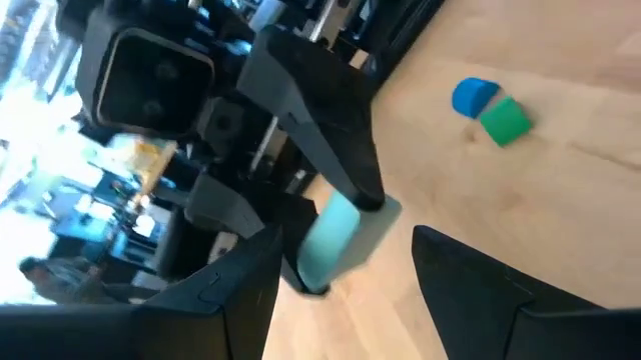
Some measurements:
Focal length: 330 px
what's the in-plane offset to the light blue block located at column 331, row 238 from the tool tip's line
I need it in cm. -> Needs 0.8 centimeters to the left and 0.5 centimeters up to point at the light blue block located at column 331, row 238.
